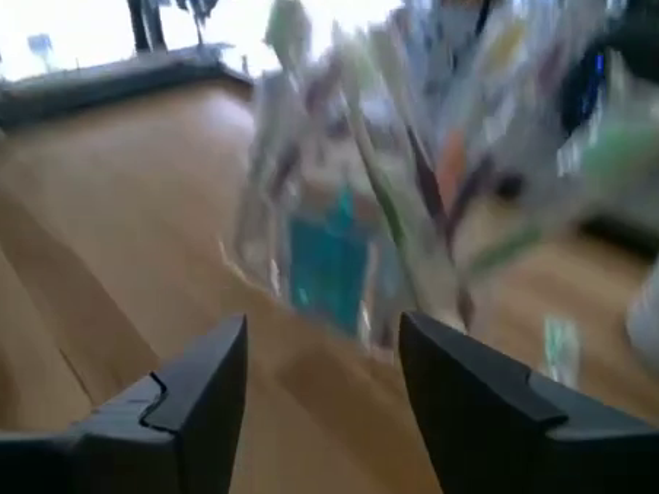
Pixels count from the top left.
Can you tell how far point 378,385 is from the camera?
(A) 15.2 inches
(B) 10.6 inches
(B)

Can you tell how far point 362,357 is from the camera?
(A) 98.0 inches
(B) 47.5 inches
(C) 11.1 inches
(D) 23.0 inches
(C)

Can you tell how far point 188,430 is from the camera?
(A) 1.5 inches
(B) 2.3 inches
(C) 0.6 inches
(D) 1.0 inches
(B)

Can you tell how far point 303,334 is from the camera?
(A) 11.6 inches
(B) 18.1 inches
(A)

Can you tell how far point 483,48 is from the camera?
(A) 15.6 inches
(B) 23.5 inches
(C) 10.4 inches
(C)

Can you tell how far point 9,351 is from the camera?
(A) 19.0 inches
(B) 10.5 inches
(B)

